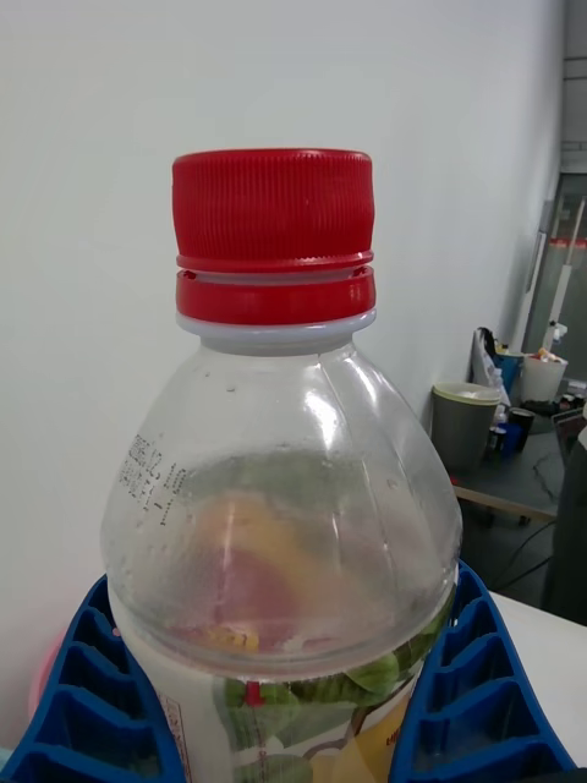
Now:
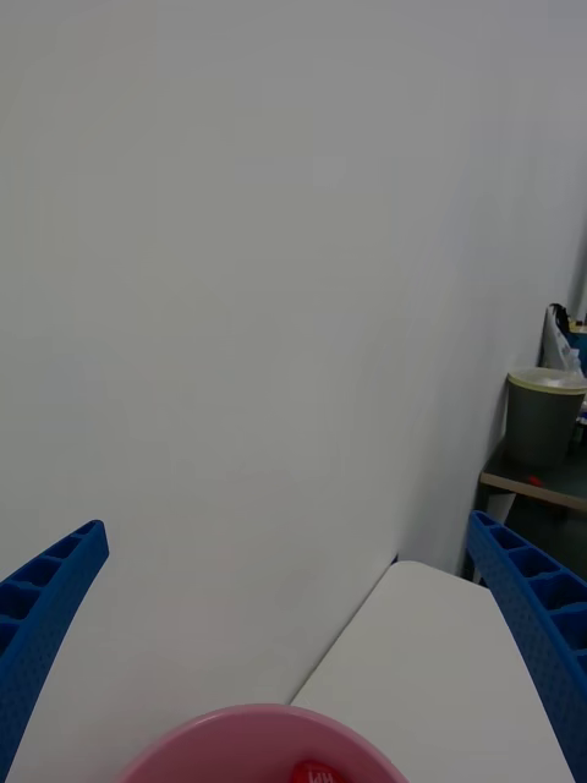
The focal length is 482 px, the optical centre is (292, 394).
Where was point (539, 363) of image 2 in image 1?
[469, 380]
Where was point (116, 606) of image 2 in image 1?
[88, 510]
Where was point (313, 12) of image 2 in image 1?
[246, 102]
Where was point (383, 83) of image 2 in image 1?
[303, 147]
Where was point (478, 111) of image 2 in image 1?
[392, 164]
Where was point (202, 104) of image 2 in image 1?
[164, 166]
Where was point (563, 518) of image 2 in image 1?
[490, 524]
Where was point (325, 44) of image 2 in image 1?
[256, 122]
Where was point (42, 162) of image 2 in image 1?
[61, 204]
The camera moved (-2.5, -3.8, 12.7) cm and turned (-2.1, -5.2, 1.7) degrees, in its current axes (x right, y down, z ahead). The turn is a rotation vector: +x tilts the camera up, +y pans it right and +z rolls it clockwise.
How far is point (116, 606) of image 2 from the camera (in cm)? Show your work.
In image 1: (88, 510)
Lens distortion: small
Without the rotation = (88, 510) rotated by (2.1, 5.2, -1.7) degrees = (142, 493)
Shift in y = 493 − 606 = -113 px
Pixels from centre = 493 − 394 = 99 px
Depth = (focal length × move down − pixels from centre × move ahead) ÷ shift = (482 × (-3.8) − 99 × 12.7) ÷ (-113) = (-1831.6 − 1257.3) ÷ (-113) = -3088.9 ÷ (-113) = 27.3 cm
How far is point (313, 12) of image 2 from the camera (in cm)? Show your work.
In image 1: (246, 102)
Lens distortion: small
Without the rotation = (246, 102) rotated by (2.1, 5.2, -1.7) degrees = (280, 80)
Shift in y = 80 − 12 = 68 px
Pixels from centre = 80 − 394 = -314 px
Depth = (focal length × move down − pixels from centre × move ahead) ÷ shift = (482 × (-3.8) − (-314) × 12.7) ÷ 68 = (-1831.6 − (-3987.8)) ÷ 68 = 2156.2 ÷ 68 = 31.7 cm
